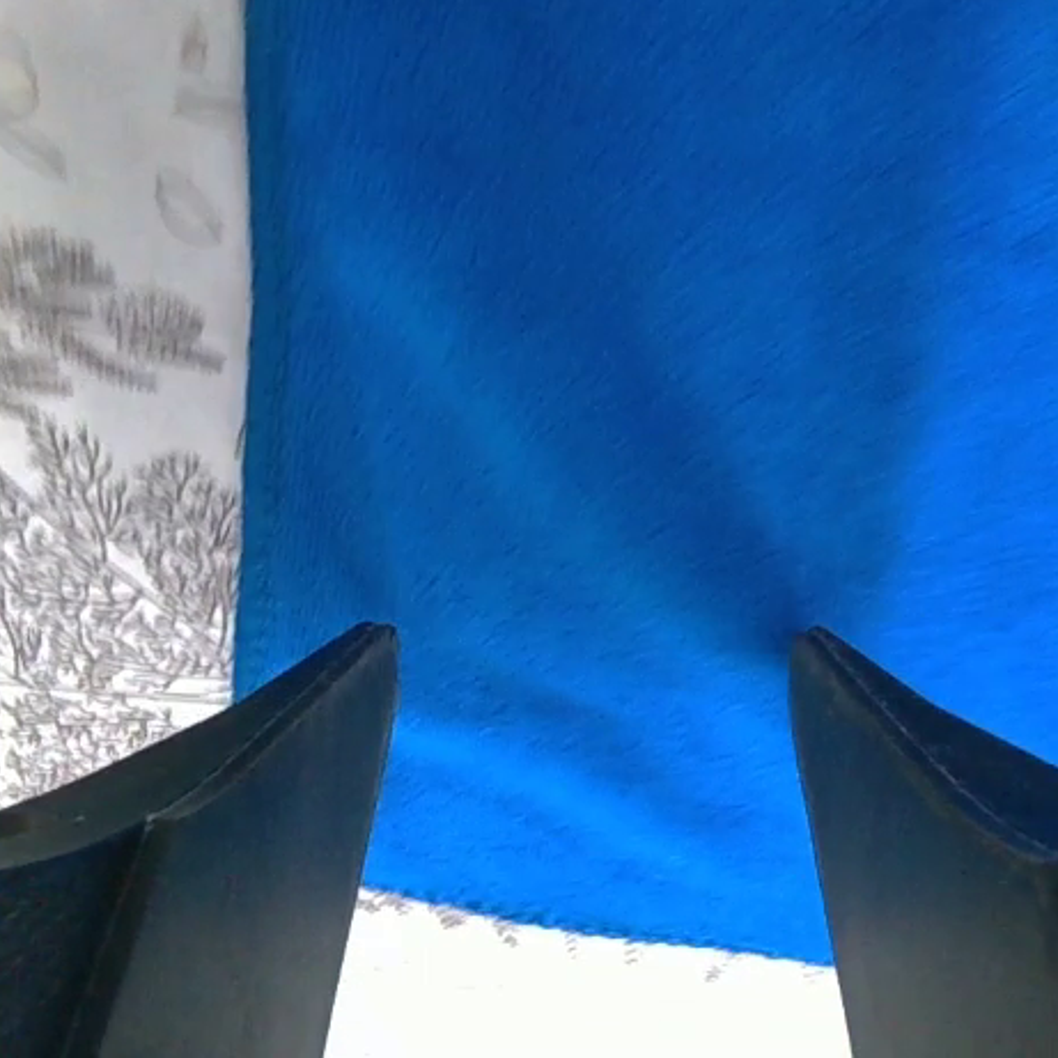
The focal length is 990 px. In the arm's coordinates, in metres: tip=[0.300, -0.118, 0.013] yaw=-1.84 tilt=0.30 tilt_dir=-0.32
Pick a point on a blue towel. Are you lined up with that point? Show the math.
Blue towel: pixel (958, 306)
Spot straight below the gripper: (591, 608)
Offset right in the image: about 0.048 m
Offset up in the image: about 0.051 m
Image right, in the arm's axes = (cos(yaw), sin(yaw)) = (cos(-1.84), sin(-1.84)) = (-0.266, -0.964)
Image up, in the arm's axes = (-sin(yaw), cos(yaw)) = (0.964, -0.266)
Move = offset right * image right + offset up * image up = 0.048 * (-0.266, -0.964) + 0.051 * (0.964, -0.266) = (0.036, -0.060) m
Goal = tip + move = (0.300, -0.118) + (0.036, -0.060) = (0.336, -0.178) m
Length of the move = sqrt(0.036^2 + (-0.060)^2) = 0.070 m
Lined up (within 0.02 m)? 0.070 >= 0.02, so no
